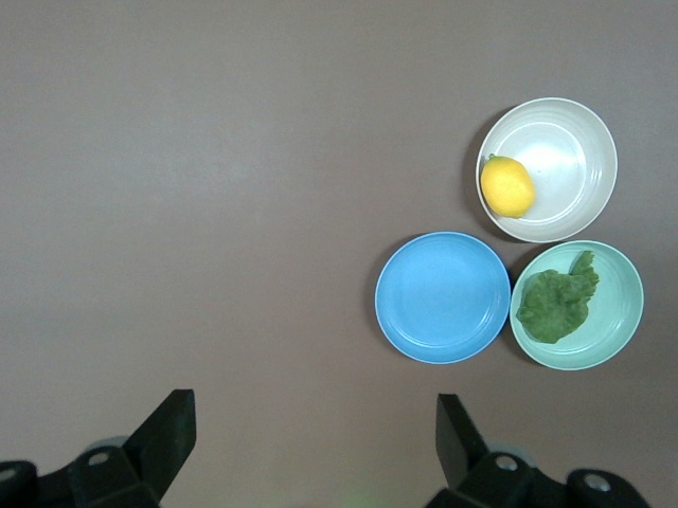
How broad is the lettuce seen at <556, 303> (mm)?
124 millimetres
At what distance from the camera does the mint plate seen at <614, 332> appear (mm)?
601 millimetres
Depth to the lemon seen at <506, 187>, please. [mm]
530 millimetres
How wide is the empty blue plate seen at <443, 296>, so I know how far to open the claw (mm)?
194 millimetres
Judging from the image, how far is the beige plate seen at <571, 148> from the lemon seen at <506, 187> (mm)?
135 millimetres
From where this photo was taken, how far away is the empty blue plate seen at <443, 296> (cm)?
61 centimetres
